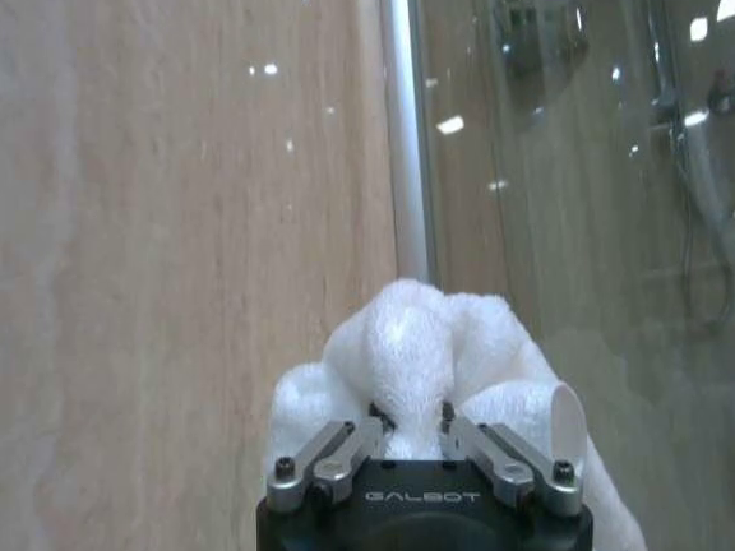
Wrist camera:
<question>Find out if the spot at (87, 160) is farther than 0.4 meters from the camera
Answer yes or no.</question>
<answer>no</answer>
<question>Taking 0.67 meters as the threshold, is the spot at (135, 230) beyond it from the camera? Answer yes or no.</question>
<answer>no</answer>
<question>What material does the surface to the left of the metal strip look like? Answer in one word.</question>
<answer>Wood</answer>
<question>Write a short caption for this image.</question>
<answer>A robot gripper holds a white cloth beside a glossy panel.</answer>
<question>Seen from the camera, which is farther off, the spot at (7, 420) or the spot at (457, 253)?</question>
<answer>spot at (457, 253)</answer>
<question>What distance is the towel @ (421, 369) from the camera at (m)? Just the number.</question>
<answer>0.181</answer>
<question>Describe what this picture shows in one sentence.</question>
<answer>A black and silver robot gripper holds a bunched white cloth near a metal strip between a light wood-grain surface and a shiny, reflective panel.</answer>
